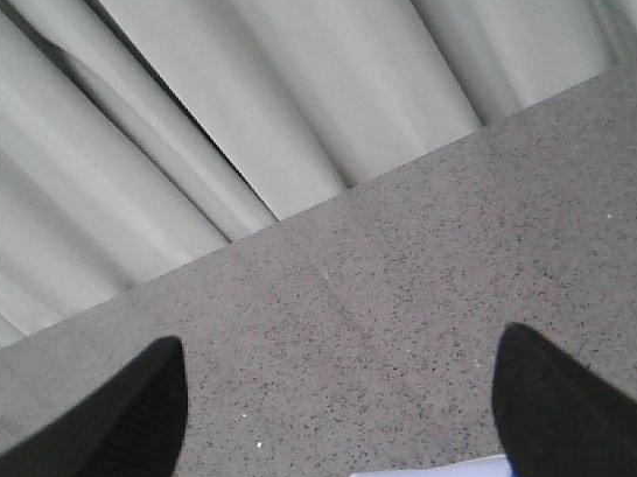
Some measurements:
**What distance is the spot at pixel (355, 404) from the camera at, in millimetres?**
432 mm

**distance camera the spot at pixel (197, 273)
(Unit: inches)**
29.1 in

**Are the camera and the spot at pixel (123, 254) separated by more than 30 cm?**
yes

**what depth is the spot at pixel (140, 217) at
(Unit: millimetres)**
740 mm

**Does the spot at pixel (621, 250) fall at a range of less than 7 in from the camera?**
no

